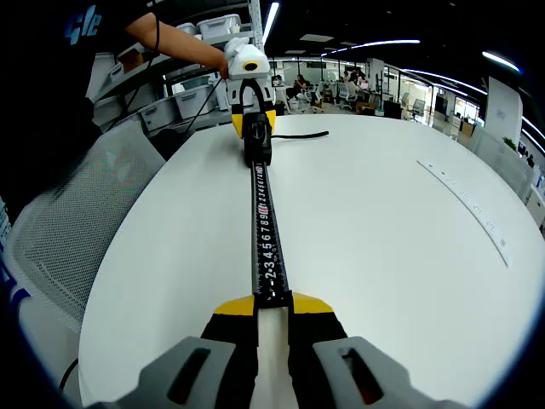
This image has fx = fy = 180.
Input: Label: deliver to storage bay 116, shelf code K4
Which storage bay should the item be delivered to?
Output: Storage bay 116.
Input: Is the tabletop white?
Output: Yes, it is white.
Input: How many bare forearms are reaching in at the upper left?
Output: Just one.
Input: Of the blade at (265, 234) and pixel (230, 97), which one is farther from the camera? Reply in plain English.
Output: Comparing the blade at (265, 234) and pixel (230, 97), the more distant object is pixel (230, 97).
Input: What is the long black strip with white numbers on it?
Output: It is the pulled-out blade of a tape measure.
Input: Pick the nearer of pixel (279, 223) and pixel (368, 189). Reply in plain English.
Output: Looking at pixel (279, 223) and pixel (368, 189), what sits nearer the lens is pixel (279, 223).
